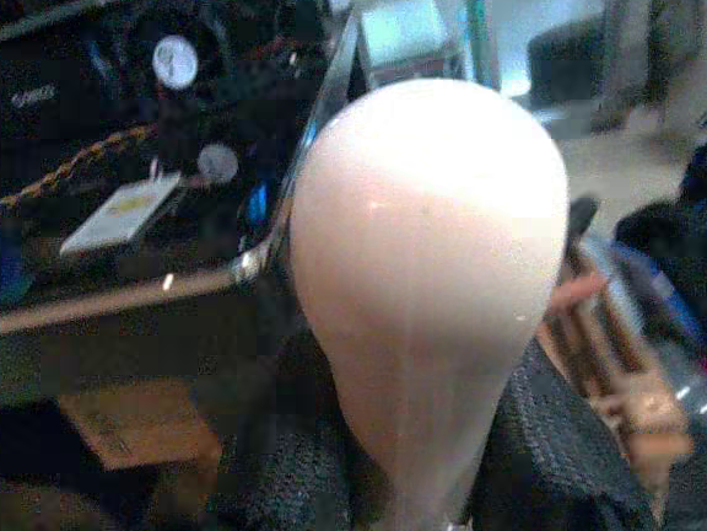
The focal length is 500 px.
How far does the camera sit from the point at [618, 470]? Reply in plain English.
Measured from the camera, the point at [618, 470] is 0.058 m away.
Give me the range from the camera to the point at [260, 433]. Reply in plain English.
Relative to the camera, the point at [260, 433] sits at a depth of 0.062 m.
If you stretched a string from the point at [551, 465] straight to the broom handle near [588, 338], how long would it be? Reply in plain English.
Taking depth into account, the point at [551, 465] and the broom handle near [588, 338] are 0.462 m apart.
